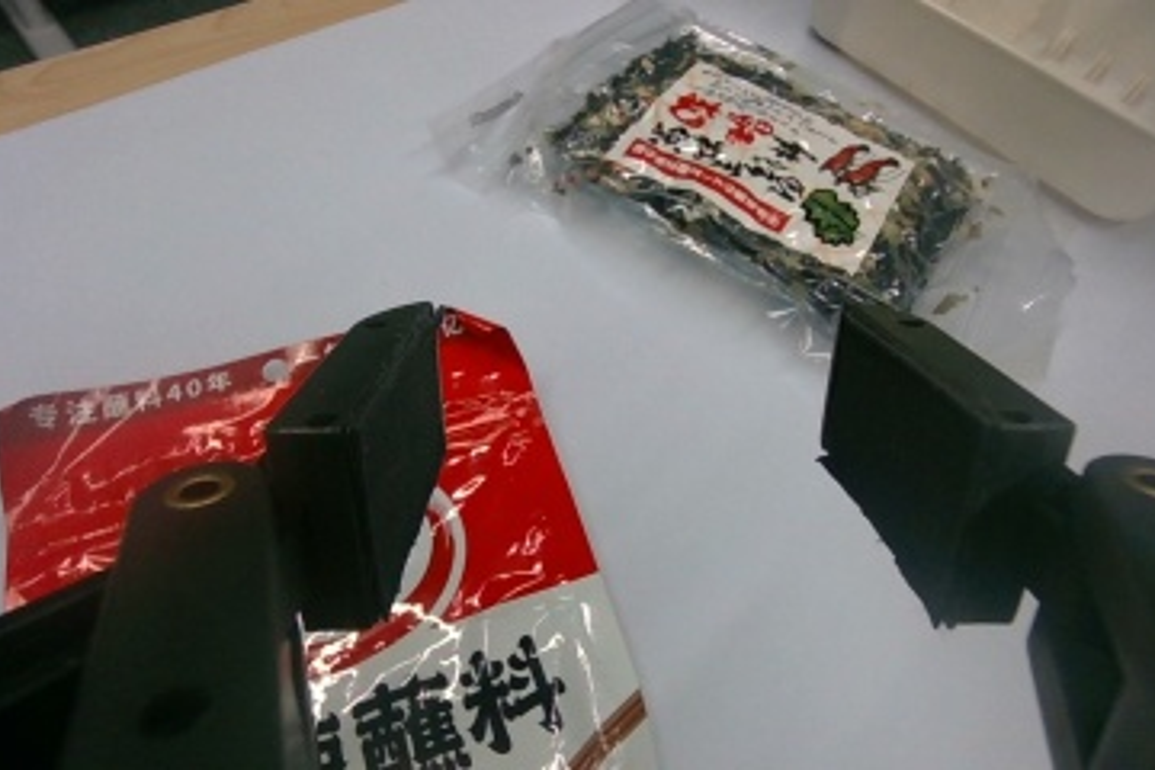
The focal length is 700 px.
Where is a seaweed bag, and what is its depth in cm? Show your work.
Position in the image: (662, 120)
Endpoints: (520, 71), (1058, 297)
Apparent size = √((1058 - 520)² + (297 - 71)²) = 584 px
Real size ≈ 27.7 cm
Depth = focal length × real size / apparent size = 700 × 27.7 / 584 = 33.2 cm
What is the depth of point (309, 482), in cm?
7.5
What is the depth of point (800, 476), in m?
0.25
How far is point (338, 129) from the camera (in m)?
0.32
